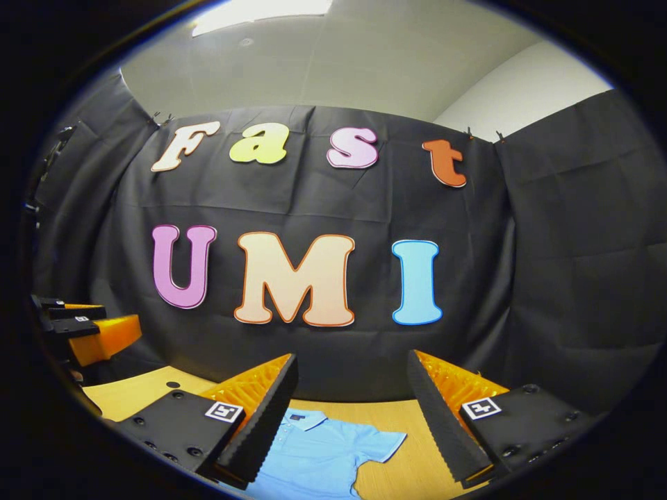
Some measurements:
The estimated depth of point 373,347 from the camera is 60.7 centimetres.
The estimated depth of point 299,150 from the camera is 77.5 centimetres.
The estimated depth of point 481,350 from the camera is 62.2 centimetres.
